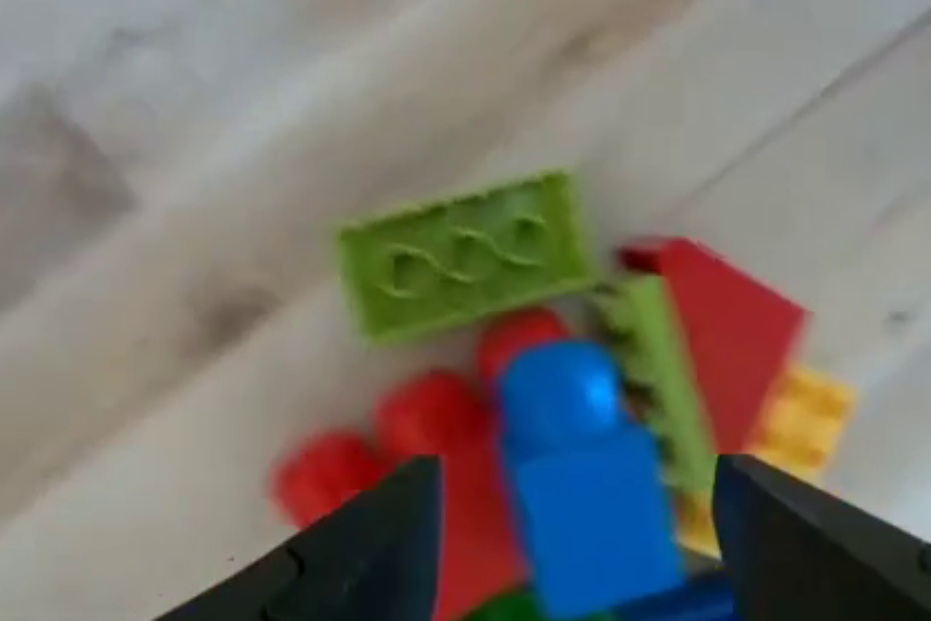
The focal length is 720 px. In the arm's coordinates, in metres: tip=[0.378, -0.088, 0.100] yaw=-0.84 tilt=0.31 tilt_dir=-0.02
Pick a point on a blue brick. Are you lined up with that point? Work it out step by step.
Blue brick: at (582, 479)
Spot straight below the gripper: (515, 417)
Offset right in the image ≈ 0.013 m
Offset up in the image ≈ -0.013 m
Image right, in the arm's axes = (cos(yaw), sin(yaw)) = (cos(-0.84), sin(-0.84)) = (0.667, -0.745)
Image up, in the arm's axes = (-sin(yaw), cos(yaw)) = (0.745, 0.667)
Move = offset right × image right + offset up × image up = 0.013 × (0.667, -0.745) + (-0.013) × (0.745, 0.667) = (-0.001, -0.018) m
Goal = tip + move = (0.378, -0.088) + (-0.001, -0.018) = (0.377, -0.106) m
Length of the move = √((-0.001)² + (-0.018)²) = 0.018 m
Lined up (within 0.02 m)? 0.018 < 0.02, so yes
